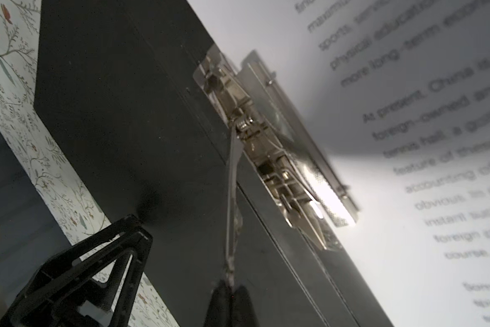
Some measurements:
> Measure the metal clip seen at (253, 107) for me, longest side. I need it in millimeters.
Estimated 89 mm.
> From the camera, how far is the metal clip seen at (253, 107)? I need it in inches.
The depth is 4.6 in.
